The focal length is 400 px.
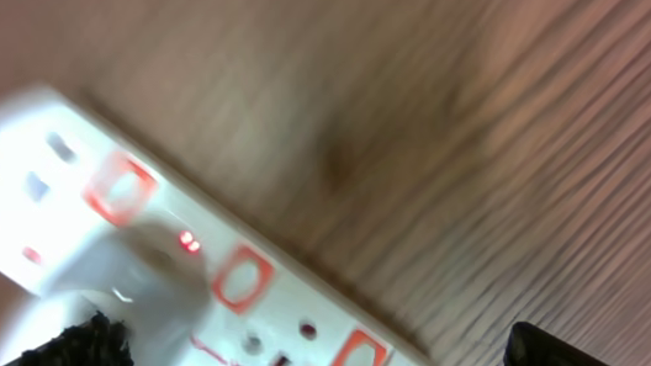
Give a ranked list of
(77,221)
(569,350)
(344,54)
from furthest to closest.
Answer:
1. (344,54)
2. (77,221)
3. (569,350)

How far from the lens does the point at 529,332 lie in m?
0.086

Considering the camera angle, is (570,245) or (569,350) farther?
(570,245)

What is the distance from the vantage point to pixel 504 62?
16.2 cm

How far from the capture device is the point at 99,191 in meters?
0.141

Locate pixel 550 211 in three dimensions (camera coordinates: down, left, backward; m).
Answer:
(0.012, -0.094, -0.169)

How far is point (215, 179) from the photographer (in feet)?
0.547

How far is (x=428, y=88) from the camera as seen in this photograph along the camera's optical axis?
6.43 inches

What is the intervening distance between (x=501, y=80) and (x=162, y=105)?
138 millimetres

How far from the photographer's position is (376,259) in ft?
0.559

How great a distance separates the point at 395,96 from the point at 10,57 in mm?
158

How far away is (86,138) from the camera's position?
142mm

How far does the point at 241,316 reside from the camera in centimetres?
14.6

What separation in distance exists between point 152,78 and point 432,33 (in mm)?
114

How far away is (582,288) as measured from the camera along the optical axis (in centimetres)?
17.3

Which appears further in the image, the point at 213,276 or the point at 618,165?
the point at 618,165

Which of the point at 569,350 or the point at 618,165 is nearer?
the point at 569,350

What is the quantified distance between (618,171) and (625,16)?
2.41 inches

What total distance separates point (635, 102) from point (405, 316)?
12.8 centimetres

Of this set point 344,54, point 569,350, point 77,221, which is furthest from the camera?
point 344,54

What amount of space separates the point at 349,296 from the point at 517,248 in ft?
0.243

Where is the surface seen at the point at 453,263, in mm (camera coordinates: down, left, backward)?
(34, -54, -171)

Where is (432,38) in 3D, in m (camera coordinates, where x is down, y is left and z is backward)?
(-0.057, -0.042, -0.161)
